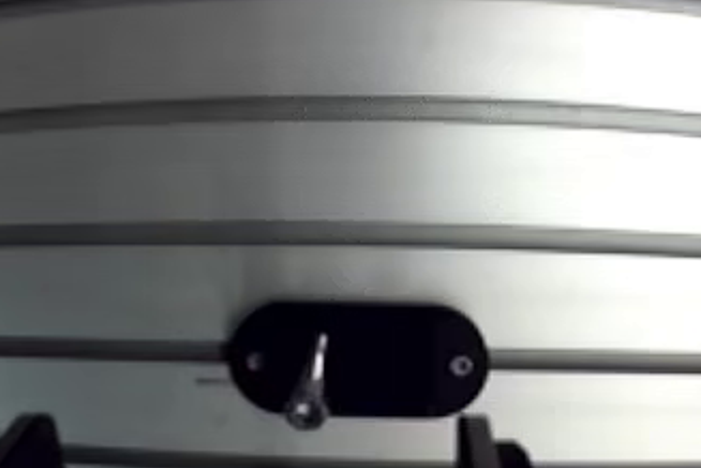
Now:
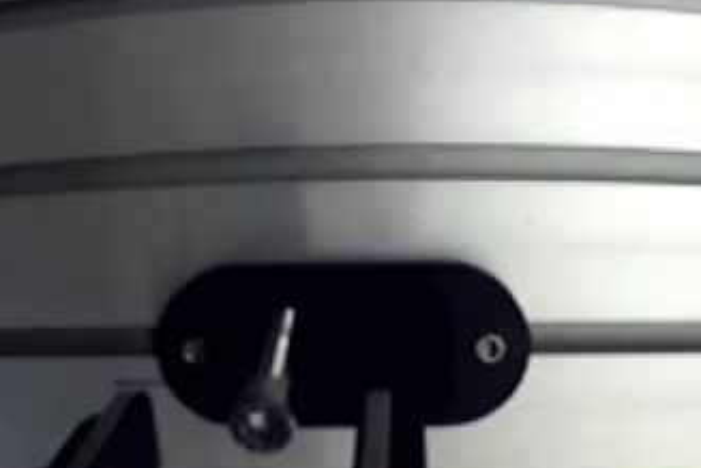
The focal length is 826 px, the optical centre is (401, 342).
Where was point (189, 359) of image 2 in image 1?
[252, 367]
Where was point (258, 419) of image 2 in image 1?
[303, 409]
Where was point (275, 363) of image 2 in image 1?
[314, 371]
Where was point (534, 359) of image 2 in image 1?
[492, 374]
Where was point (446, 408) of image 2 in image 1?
[426, 407]
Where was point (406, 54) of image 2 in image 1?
[409, 159]
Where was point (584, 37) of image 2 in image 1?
[536, 148]
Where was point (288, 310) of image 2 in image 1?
[322, 335]
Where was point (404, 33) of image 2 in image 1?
[408, 143]
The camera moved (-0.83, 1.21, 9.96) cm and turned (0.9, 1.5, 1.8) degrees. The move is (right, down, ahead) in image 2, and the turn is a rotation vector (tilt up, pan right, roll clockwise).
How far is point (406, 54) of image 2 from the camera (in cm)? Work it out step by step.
Match in image 1: (409, 159)
Lens distortion: too large to triangulate
Depth by eye ≈ 21.3 cm
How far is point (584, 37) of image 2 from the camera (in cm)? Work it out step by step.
Match in image 1: (536, 148)
Lens distortion: too large to triangulate
Depth by eye ≈ 21.2 cm
